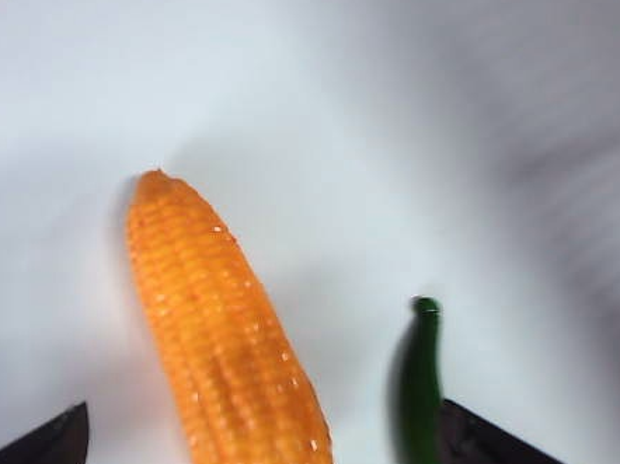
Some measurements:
In this image, the depth of the orange corn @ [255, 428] is roughly 0.20 m.
To center the orange corn on the tool axis, the gripper moves 0.00 m left and 0.04 m down.
